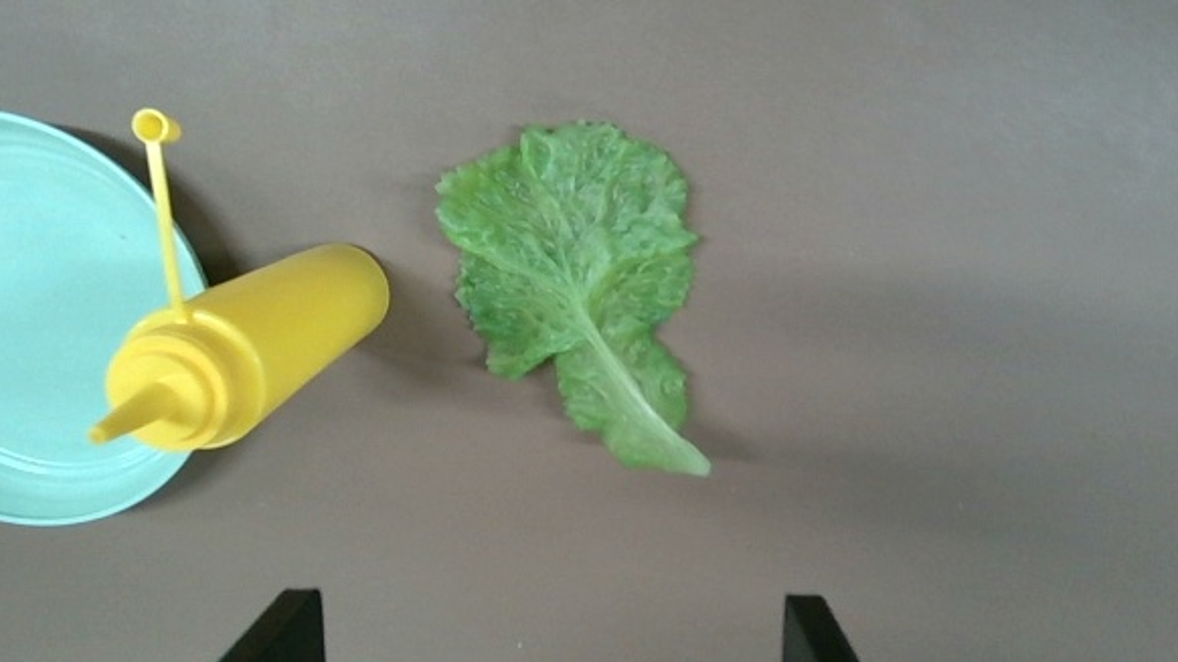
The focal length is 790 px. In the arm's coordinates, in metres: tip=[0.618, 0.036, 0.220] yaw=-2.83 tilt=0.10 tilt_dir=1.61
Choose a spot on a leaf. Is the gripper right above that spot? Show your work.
Leaf: at (563, 221)
Going straight down, the gripper lands at: (596, 365)
Gap right in the image ≈ -0.014 m
Gap up in the image ≈ 0.065 m
Image right, in the arm's axes = (cos(yaw), sin(yaw)) = (cos(-2.83), sin(-2.83)) = (-0.952, -0.307)
Image up, in the arm's axes = (-sin(yaw), cos(yaw)) = (0.307, -0.952)
Move = gap right × image right + gap up × image up = -0.014 × (-0.952, -0.307) + 0.065 × (0.307, -0.952) = (0.033, -0.058) m
Target = tip + move = (0.618, 0.036) + (0.033, -0.058) = (0.651, -0.022) m
Length of the move = √(0.033² + (-0.058)²) = 0.067 m
Lined up (within 0.02 m)? 0.067 ≥ 0.02, so no
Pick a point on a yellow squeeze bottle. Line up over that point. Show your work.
Yellow squeeze bottle: at (217, 359)
Going straight down, the gripper lands at: (596, 365)
Gap right in the image ≈ -0.109 m
Gap up in the image ≈ 0.035 m
Image right, in the arm's axes = (cos(yaw), sin(yaw)) = (cos(-2.83), sin(-2.83)) = (-0.952, -0.307)
Image up, in the arm's axes = (-sin(yaw), cos(yaw)) = (0.307, -0.952)
Move = gap right × image right + gap up × image up = -0.109 × (-0.952, -0.307) + 0.035 × (0.307, -0.952) = (0.115, 0.000) m
Target = tip + move = (0.618, 0.036) + (0.115, 0.000) = (0.733, 0.036) m
Length of the move = √(0.115² + 0.000²) = 0.115 m
Lined up already (within 0.02 m)? 0.115 ≥ 0.02, so no
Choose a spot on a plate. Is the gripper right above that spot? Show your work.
Plate: at (61, 258)
Going straight down, the gripper lands at: (596, 365)
Gap right in the image ≈ -0.256 m
Gap up in the image ≈ 0.050 m
Image right, in the arm's axes = (cos(yaw), sin(yaw)) = (cos(-2.83), sin(-2.83)) = (-0.952, -0.307)
Image up, in the arm's axes = (-sin(yaw), cos(yaw)) = (0.307, -0.952)
Move = gap right × image right + gap up × image up = -0.256 × (-0.952, -0.307) + 0.050 × (0.307, -0.952) = (0.259, 0.031) m
Target = tip + move = (0.618, 0.036) + (0.259, 0.031) = (0.877, 0.067) m
Length of the move = √(0.259² + 0.031²) = 0.261 m
Lined up (within 0.02 m)? 0.261 ≥ 0.02, so no
